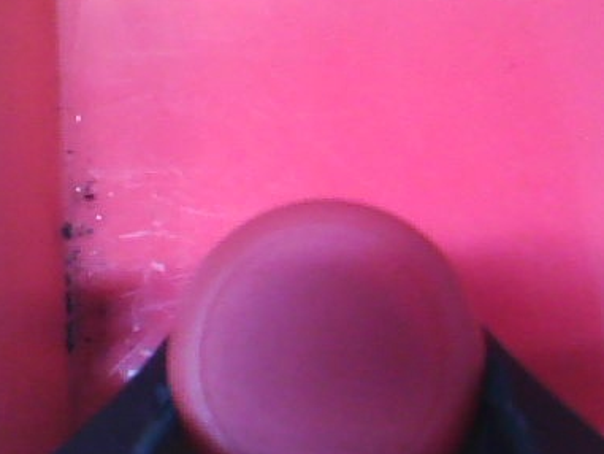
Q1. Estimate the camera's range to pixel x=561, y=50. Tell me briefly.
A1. The camera is separated from pixel x=561, y=50 by 7.4 inches.

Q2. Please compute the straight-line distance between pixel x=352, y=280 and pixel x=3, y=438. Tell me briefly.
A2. The real-world distance between pixel x=352, y=280 and pixel x=3, y=438 is approximately 3.1 inches.

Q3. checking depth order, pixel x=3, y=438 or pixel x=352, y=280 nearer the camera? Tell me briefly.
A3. The nearer to the camera, of pixel x=3, y=438 and pixel x=352, y=280, is pixel x=352, y=280.

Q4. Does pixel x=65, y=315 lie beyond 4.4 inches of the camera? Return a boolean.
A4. True

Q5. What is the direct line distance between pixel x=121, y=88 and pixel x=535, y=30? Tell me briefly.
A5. The direct distance between pixel x=121, y=88 and pixel x=535, y=30 works out to 4.0 inches.

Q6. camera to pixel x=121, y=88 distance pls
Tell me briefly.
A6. In camera coordinates, pixel x=121, y=88 has a depth of 7.3 inches.

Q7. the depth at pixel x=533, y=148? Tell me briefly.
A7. Relative to the camera, pixel x=533, y=148 sits at a depth of 7.2 inches.

